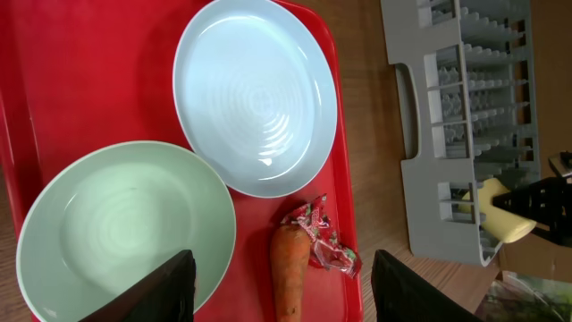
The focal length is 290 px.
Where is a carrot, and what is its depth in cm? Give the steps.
Pixel: (290, 242)
Edge pixels: (272, 272), (304, 275)
Span in pixels = √((304 - 272)² + (275 - 272)²) = 32 px
Real span ≈ 3.0 cm
Depth = focal length × real span / span in pixels = 290 × 3.0 / 32 = 27.2 cm
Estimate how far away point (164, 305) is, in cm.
7.2
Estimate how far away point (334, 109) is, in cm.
32.6
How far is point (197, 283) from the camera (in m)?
0.204
